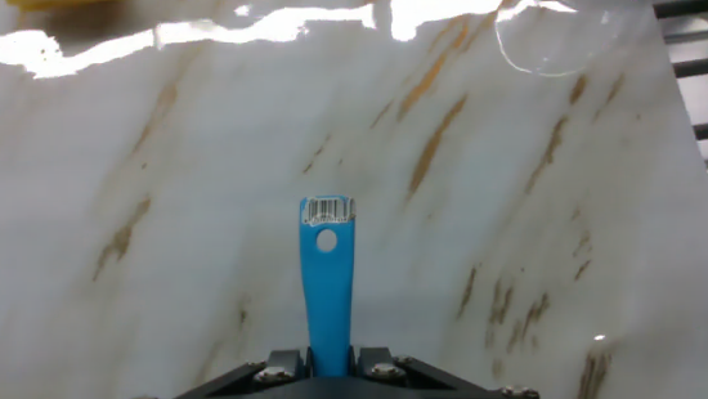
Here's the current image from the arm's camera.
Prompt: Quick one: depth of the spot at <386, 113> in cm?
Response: 33.9

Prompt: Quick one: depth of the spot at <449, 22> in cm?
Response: 35.4

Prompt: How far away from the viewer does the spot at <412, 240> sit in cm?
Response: 32.0

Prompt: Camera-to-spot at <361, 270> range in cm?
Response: 31.6

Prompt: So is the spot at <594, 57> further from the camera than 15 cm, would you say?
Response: Yes.

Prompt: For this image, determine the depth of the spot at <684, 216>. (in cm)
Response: 32.1

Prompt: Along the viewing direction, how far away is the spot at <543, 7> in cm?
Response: 35.5

